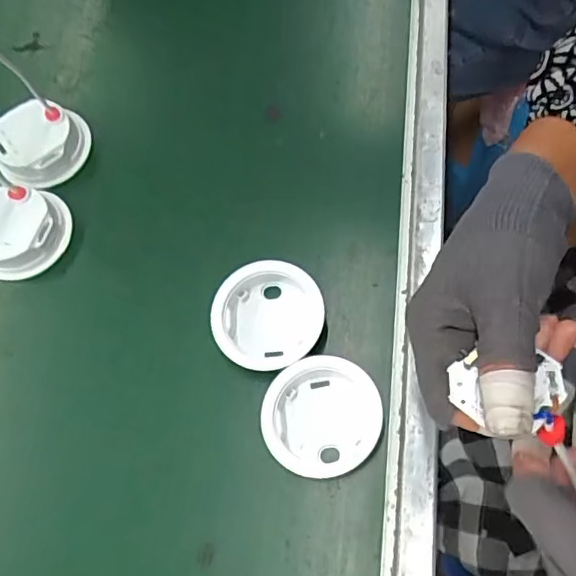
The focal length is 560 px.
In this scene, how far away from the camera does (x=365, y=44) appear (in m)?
0.471

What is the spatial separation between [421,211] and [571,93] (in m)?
0.134

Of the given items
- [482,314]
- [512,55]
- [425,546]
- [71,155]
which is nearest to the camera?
[482,314]

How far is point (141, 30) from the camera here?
50.4 centimetres

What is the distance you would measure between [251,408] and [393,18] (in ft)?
1.151

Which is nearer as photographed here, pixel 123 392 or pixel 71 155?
pixel 123 392

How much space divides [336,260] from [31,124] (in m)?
0.255

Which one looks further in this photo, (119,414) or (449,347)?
(119,414)

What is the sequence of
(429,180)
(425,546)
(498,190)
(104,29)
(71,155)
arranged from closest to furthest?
(498,190) → (425,546) → (429,180) → (71,155) → (104,29)

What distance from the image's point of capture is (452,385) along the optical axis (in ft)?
0.813

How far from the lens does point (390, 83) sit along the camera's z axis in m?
0.458

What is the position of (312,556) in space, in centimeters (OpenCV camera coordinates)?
(1.6, 16.2, 33.8)

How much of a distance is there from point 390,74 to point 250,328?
9.41 inches

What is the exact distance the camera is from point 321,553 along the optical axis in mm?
338

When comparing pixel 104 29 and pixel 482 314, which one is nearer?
pixel 482 314

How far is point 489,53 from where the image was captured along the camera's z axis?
0.704 m

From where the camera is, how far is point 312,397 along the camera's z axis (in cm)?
36.9

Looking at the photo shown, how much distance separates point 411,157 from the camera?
1.409 feet

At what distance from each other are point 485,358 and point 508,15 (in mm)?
589

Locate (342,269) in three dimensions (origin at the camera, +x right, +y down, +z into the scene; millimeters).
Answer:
(40, -13, 398)

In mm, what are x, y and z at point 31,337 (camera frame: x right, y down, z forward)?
(-175, 35, 415)

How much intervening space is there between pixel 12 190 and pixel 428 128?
0.307 meters

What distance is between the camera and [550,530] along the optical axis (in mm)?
214
